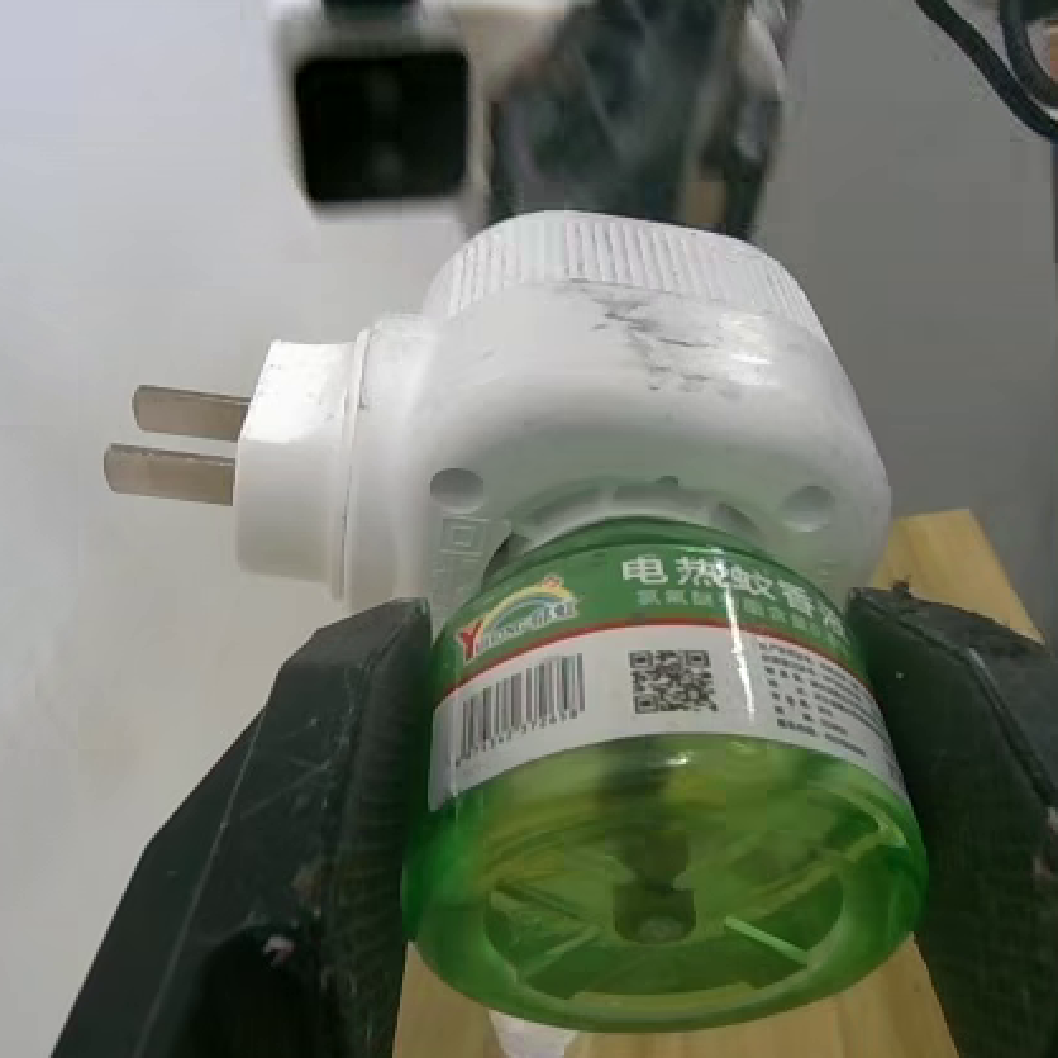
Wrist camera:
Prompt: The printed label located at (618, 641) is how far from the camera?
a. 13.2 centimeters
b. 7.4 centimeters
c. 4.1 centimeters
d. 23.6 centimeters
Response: b

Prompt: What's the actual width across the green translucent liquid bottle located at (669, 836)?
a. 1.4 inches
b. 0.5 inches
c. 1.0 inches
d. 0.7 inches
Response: a

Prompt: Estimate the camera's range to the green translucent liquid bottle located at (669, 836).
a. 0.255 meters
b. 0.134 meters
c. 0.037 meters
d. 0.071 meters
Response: d

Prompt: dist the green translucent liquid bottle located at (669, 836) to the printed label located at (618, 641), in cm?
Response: 1.4 centimeters

